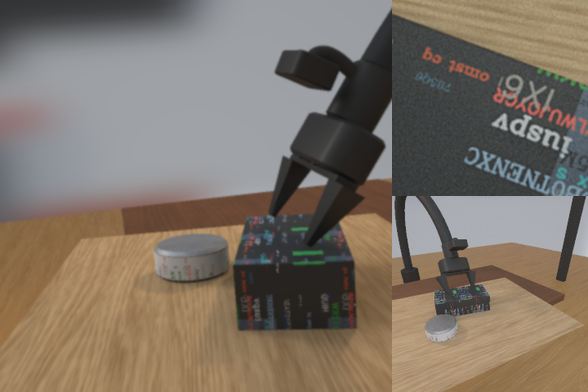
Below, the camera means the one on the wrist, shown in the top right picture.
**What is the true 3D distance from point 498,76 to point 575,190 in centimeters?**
3.5 centimeters

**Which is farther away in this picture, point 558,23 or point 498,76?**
point 558,23

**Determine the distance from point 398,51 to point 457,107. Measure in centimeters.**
2.2 centimeters

